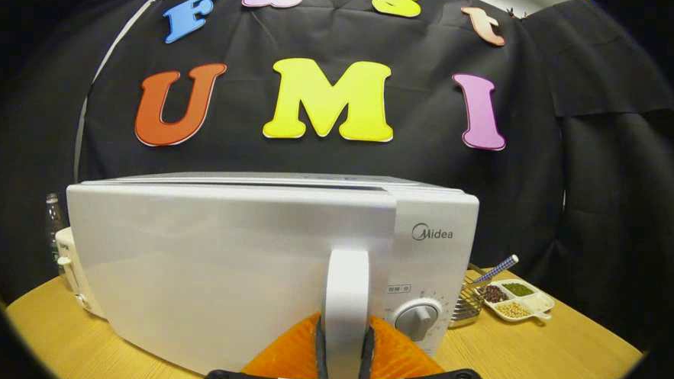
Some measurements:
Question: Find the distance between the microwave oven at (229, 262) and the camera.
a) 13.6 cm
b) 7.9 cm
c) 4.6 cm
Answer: a

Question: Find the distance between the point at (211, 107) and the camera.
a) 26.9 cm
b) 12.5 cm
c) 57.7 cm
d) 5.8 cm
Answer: c

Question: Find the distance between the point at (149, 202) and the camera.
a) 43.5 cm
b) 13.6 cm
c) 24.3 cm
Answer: b

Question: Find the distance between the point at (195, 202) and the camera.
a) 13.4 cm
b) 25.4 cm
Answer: a

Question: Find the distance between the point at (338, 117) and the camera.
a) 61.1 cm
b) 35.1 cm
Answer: a

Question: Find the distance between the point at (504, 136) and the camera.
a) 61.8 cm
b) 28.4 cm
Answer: a

